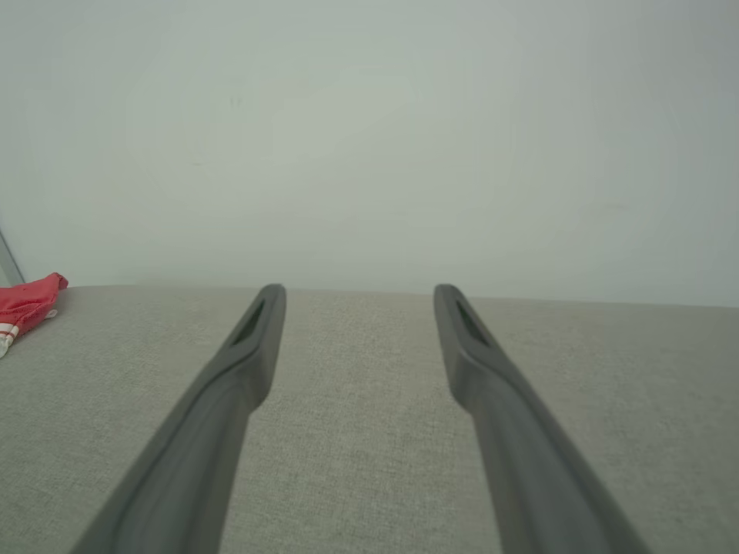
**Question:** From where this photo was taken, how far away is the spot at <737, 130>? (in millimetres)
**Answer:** about 449 millimetres

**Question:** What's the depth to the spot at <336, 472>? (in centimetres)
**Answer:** about 24.0 centimetres

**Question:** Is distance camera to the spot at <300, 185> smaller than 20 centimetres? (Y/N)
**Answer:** N

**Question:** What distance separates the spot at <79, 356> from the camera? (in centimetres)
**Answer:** about 38.2 centimetres

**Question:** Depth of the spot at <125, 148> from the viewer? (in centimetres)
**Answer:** about 66.8 centimetres

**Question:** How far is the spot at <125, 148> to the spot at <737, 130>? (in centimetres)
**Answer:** about 93.0 centimetres

